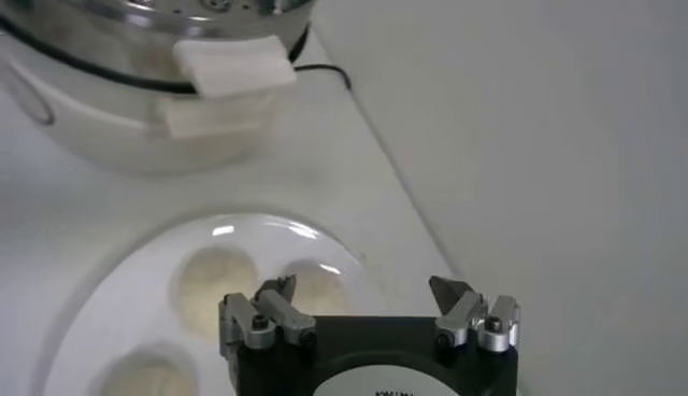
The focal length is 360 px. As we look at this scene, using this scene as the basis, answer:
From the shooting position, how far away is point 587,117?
0.323 metres

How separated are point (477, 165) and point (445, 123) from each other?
70 millimetres

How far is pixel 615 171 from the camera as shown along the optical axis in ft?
1.040

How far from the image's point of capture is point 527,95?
36.4cm

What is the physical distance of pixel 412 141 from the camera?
51.8 cm

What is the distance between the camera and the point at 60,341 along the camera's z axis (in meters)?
0.295

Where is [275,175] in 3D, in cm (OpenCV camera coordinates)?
(-9.3, -3.4, 45.7)

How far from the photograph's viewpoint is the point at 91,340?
0.942 ft

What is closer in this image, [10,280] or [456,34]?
[10,280]

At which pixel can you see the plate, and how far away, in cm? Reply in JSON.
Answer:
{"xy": [118, 301], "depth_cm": 30.7}

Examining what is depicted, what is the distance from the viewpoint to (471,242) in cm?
47.6

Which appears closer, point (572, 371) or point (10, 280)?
point (10, 280)

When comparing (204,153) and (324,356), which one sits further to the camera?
(204,153)

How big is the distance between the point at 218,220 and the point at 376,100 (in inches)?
12.31

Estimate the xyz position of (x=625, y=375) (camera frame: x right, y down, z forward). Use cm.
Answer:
(27.9, 17.4, 35.6)

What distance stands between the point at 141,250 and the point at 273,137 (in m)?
0.224

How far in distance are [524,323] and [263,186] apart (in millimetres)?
364

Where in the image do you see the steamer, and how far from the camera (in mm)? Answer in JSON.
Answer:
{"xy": [140, 74], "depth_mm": 267}

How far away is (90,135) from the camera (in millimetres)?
346
